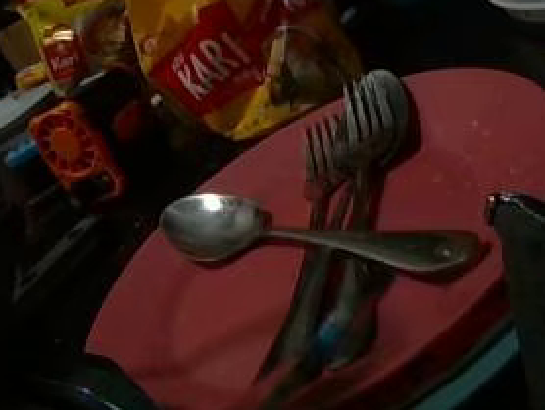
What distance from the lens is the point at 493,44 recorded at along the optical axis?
478 millimetres

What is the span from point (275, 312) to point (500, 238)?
21.1cm

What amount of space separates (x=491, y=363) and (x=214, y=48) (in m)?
0.351

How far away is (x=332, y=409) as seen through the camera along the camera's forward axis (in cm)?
23.2

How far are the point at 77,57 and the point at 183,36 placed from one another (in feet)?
1.775

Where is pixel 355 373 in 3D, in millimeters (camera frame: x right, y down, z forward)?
(23, 48, 242)

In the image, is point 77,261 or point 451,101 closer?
point 451,101

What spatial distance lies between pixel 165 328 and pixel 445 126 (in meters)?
0.149

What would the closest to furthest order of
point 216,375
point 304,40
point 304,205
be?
1. point 216,375
2. point 304,205
3. point 304,40

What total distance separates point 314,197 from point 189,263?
69 mm

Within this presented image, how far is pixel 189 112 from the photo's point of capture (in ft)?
1.917

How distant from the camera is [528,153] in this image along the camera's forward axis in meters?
0.284

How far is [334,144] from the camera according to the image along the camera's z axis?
0.381 meters

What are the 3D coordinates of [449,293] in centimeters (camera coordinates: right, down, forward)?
(5.2, 2.5, 24.9)

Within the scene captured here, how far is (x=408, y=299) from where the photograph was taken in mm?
263

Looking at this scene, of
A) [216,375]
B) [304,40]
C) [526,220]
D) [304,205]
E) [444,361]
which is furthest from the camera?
[304,40]

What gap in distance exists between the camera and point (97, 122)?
0.585 meters

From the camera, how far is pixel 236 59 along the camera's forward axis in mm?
534

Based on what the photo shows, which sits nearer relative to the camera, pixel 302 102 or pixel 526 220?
pixel 526 220

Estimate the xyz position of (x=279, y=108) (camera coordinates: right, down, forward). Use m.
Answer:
(0.003, -0.065, 0.528)

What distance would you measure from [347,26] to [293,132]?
251 mm

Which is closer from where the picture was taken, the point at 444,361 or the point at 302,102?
the point at 444,361

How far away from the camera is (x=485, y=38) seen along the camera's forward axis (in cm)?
48.9
